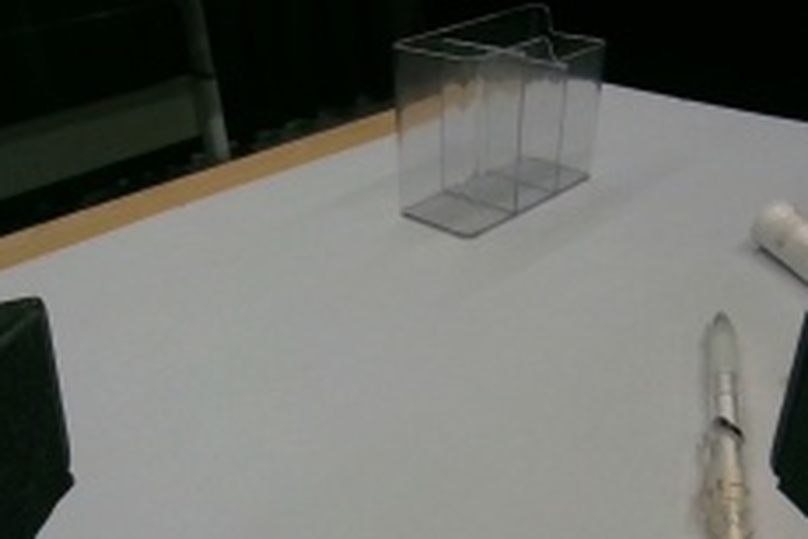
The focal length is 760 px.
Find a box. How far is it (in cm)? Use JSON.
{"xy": [498, 78], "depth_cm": 40.2}
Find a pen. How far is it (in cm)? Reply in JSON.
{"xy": [725, 491], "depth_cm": 26.2}
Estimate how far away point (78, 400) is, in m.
0.334
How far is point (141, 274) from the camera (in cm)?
43.0
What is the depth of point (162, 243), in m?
0.464
